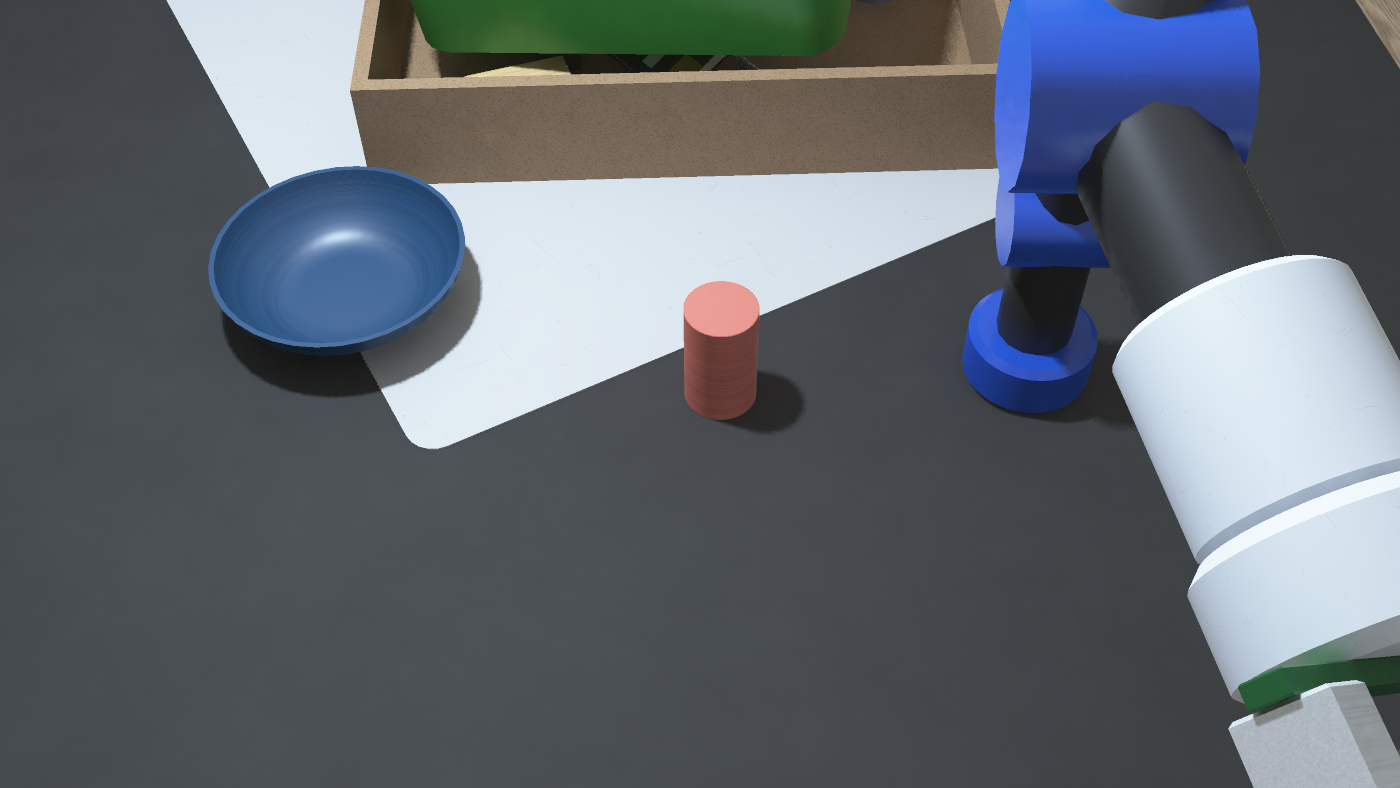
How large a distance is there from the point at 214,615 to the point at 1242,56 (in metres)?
0.56

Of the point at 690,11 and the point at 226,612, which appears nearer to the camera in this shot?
the point at 226,612

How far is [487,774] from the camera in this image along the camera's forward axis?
70.6 centimetres

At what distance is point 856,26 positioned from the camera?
1053mm

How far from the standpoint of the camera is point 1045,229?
0.75 metres

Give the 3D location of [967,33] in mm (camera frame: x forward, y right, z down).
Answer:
(1038, 181, -244)

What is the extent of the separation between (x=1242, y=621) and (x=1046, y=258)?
435mm

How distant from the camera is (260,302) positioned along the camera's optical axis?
880 mm

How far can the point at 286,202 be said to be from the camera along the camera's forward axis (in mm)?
909

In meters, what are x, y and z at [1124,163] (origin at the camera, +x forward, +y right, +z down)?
(0.389, 0.108, -0.058)

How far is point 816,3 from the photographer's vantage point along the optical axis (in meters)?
0.89

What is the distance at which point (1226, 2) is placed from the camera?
15.69 inches

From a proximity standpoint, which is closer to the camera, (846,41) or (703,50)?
(703,50)

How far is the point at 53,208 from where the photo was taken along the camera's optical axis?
94.6cm

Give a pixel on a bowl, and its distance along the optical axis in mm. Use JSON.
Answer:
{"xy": [337, 260], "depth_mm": 910}

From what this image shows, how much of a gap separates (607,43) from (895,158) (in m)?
0.19

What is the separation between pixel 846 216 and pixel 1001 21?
0.15 m

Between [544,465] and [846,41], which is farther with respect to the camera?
[846,41]
